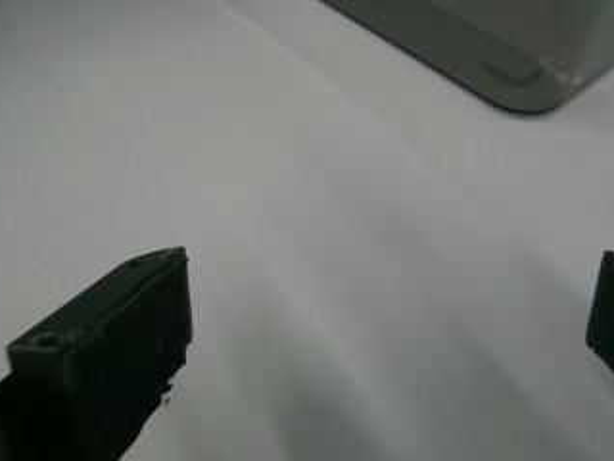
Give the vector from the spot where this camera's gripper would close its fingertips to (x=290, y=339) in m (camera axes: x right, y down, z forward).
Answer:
(-0.024, 0.027, 0.017)

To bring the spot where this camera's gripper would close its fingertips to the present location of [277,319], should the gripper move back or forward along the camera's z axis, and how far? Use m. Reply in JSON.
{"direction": "forward", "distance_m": 0.021}

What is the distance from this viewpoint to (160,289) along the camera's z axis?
7.2cm

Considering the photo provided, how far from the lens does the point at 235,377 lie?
124mm

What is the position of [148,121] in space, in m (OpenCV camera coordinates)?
(-0.069, -0.048, 0.192)

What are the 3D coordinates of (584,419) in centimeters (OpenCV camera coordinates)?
(7.4, 5.1, 10.5)

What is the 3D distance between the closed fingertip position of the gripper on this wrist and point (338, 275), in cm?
2.9

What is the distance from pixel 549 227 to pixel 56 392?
0.143 metres

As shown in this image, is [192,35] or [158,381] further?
[192,35]

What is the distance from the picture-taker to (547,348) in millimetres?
116

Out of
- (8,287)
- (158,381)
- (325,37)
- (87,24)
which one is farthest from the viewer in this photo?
(87,24)

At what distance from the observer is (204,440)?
0.379 ft

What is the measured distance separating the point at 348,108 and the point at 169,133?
0.078 m

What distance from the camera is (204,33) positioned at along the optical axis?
226 mm

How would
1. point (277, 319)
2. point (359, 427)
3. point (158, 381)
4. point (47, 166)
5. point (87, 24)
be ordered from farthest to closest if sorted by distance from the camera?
point (87, 24) > point (47, 166) > point (277, 319) > point (359, 427) > point (158, 381)

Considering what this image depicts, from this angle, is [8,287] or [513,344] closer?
[513,344]

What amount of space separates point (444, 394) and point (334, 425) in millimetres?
31

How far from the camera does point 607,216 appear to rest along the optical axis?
137mm

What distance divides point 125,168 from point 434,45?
0.152m

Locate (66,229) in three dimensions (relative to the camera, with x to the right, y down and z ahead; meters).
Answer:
(-0.089, 0.000, 0.164)

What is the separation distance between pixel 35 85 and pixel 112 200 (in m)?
0.096

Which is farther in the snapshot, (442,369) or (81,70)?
(81,70)

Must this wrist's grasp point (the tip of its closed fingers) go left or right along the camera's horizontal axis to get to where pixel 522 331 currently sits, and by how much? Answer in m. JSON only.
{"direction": "right", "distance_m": 0.045}

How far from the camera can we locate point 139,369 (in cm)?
6.9

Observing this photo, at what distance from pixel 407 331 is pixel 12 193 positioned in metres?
0.164

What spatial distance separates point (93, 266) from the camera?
0.153 m

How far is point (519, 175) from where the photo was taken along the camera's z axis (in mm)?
151
